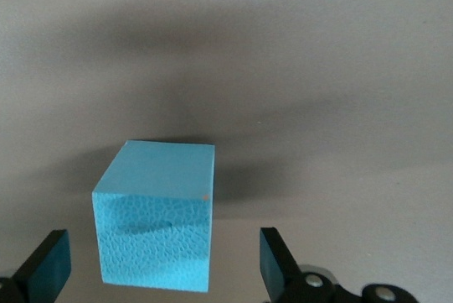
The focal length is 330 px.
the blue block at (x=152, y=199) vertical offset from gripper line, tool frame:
Up: 1.9 cm.
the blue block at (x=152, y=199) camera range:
15.9 cm.
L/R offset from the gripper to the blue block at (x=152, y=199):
Left: 0.6 cm.
